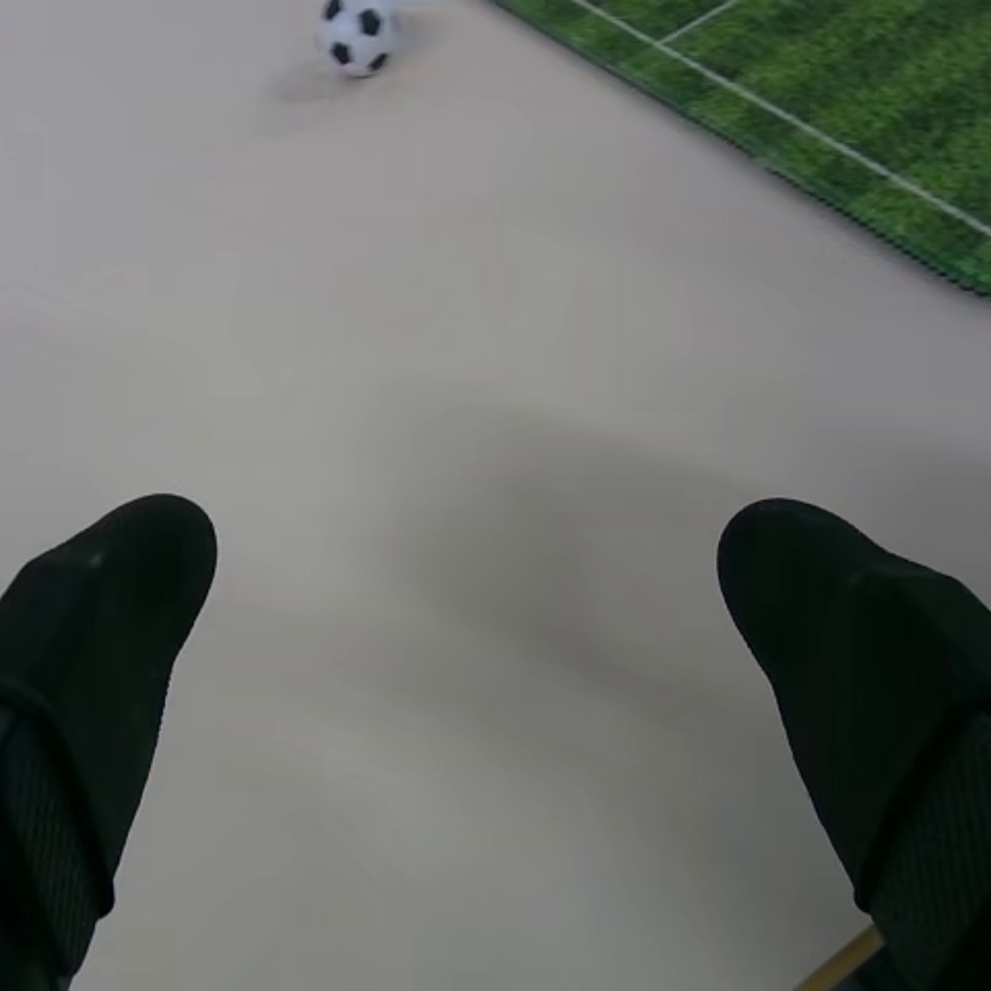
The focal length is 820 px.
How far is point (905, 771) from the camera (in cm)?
6.9
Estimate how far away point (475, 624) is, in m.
0.127
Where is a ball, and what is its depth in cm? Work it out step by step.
Pixel: (354, 36)
Endpoints: (316, 39), (397, 39)
Size in the image = 397 - 316 = 81 px
Real size: about 2.5 cm
Depth = focal length * real size / size in the image = 820 * 2.5 / 81 = 25.3 cm
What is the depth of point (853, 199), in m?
0.177
